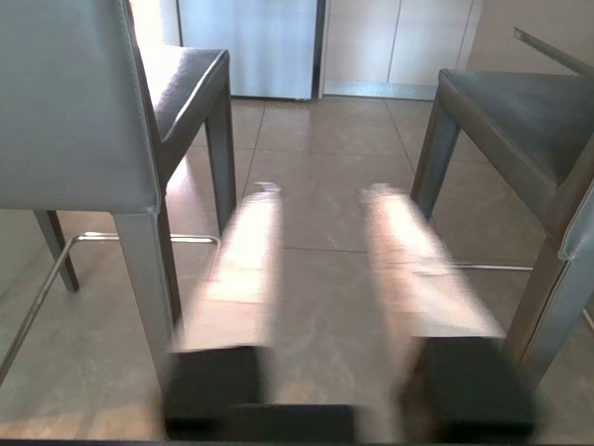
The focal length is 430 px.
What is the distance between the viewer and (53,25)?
0.902 feet

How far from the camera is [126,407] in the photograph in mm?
769

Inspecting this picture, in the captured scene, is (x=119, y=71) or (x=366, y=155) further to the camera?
(x=366, y=155)

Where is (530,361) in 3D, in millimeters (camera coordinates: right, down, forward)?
(240, 143, 435)

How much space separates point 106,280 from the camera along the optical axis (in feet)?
3.368

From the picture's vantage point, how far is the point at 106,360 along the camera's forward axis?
848mm

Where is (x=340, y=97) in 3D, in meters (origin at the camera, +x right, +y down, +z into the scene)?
(0.220, -0.643, 2.166)

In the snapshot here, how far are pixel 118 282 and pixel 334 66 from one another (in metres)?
1.490

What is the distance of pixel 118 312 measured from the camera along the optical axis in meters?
0.951

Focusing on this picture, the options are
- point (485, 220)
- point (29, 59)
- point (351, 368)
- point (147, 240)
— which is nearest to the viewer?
point (29, 59)

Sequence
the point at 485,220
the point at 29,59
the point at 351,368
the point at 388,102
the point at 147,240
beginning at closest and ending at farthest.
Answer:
the point at 29,59, the point at 147,240, the point at 351,368, the point at 485,220, the point at 388,102

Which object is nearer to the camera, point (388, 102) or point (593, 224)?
point (593, 224)

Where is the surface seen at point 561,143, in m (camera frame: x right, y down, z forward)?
(0.281, -0.084, 0.449)

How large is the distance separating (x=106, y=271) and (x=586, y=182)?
3.350ft

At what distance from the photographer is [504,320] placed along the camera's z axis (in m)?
1.010

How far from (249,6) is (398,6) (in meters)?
0.653

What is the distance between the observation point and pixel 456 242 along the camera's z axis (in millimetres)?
1255

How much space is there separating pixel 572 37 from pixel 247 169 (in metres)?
1.090

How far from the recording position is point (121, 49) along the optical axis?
0.947 feet

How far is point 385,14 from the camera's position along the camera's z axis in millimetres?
1875

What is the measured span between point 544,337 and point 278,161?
51.13 inches

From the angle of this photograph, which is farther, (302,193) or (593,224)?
(302,193)

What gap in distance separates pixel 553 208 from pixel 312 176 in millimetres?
1189
